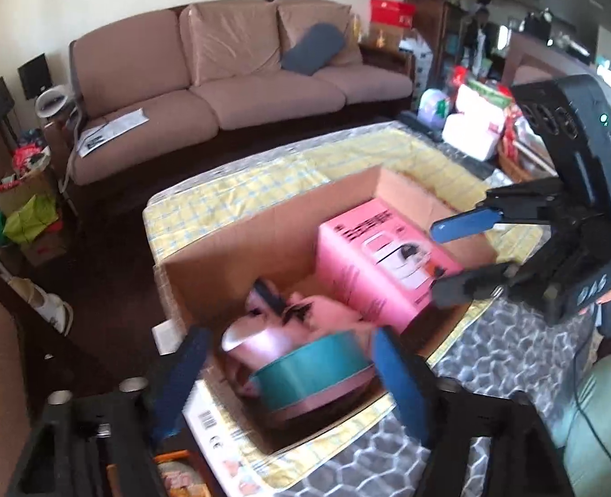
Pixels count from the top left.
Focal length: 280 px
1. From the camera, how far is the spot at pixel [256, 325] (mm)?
~281 mm
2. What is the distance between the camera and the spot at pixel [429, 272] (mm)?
~278 mm
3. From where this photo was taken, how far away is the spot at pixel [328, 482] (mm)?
~216 mm
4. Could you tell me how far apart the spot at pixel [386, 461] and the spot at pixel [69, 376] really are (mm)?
~903 mm
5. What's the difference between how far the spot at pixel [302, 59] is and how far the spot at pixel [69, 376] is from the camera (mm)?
~768 mm
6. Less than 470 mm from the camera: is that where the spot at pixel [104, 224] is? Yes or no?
no
